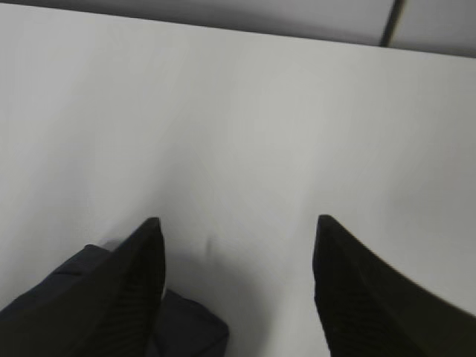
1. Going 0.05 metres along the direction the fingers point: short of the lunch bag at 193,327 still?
yes
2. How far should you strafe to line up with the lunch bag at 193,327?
left 27 millimetres
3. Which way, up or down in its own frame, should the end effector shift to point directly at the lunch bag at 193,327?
down
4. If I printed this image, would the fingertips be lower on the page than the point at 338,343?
no
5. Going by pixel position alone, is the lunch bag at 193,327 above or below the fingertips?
below
